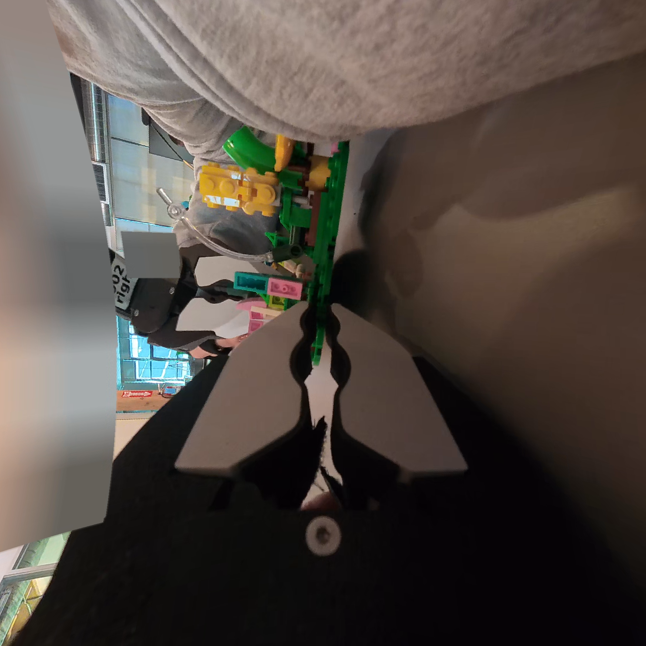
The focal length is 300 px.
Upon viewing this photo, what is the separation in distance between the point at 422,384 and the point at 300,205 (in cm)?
10.1

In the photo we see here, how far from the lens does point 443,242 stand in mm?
101

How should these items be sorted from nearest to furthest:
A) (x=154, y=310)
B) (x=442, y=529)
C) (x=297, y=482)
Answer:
(x=442, y=529)
(x=297, y=482)
(x=154, y=310)

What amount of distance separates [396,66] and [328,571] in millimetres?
106

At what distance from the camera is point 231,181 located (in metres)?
0.126

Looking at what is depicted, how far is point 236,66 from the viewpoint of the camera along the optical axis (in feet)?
0.307

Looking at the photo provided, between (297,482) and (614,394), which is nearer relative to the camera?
(614,394)

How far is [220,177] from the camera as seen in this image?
125mm

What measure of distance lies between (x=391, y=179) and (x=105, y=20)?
0.201 metres

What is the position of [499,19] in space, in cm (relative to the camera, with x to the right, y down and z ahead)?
(3.6, -6.1, 6.2)

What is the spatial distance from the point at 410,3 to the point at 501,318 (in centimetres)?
7.2

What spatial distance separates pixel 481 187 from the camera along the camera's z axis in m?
0.089

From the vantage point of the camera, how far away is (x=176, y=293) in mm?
238

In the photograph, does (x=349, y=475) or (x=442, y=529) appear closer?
(x=442, y=529)

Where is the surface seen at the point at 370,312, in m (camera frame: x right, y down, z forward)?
(0.022, -0.005, 0.142)

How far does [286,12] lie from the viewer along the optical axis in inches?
2.90

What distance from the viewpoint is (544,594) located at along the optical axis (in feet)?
0.141

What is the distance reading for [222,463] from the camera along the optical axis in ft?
0.207

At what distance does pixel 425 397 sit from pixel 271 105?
0.348 ft

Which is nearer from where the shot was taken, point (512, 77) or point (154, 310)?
point (512, 77)

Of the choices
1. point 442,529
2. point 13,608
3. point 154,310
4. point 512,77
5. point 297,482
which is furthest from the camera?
point 13,608

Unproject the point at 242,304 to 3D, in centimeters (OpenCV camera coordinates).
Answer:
(-5.5, -1.2, 20.0)

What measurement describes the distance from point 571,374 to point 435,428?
0.030 m
